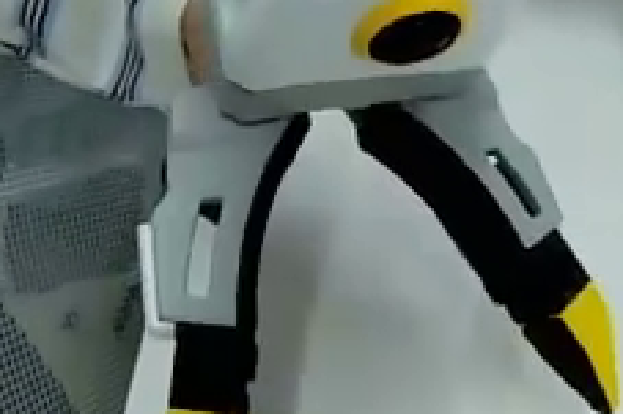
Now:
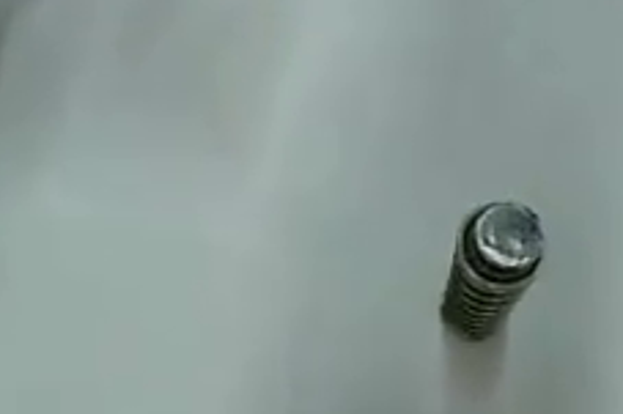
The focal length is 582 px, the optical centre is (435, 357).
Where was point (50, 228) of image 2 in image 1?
[517, 404]
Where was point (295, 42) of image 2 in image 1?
out of view
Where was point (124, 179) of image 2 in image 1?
hidden
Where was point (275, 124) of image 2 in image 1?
out of view
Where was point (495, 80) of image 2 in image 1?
out of view
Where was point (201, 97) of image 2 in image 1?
hidden
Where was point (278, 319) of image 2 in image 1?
out of view
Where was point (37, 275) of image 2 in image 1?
out of view
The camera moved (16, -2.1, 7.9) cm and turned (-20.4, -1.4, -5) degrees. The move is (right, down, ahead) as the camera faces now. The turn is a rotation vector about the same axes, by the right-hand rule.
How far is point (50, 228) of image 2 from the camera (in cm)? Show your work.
Same point in image 1: (517, 404)
Lens distortion: too large to triangulate
Depth ~ 14.8 cm
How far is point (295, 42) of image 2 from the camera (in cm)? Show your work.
Same point in image 1: out of view, so can't triangulate
Depth ~ 16.0 cm
